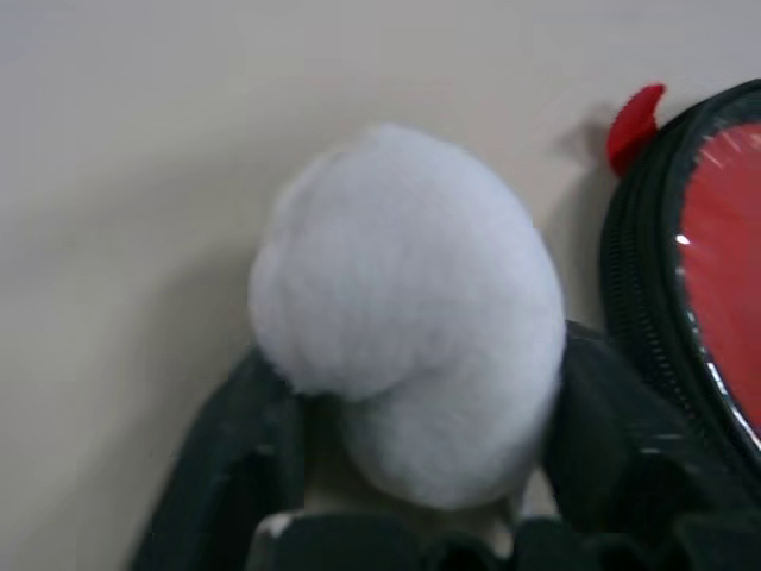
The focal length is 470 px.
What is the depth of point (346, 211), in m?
0.067
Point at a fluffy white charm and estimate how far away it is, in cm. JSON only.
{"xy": [404, 299], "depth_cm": 6.5}
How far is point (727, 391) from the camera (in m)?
0.092
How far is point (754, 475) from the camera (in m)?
0.092
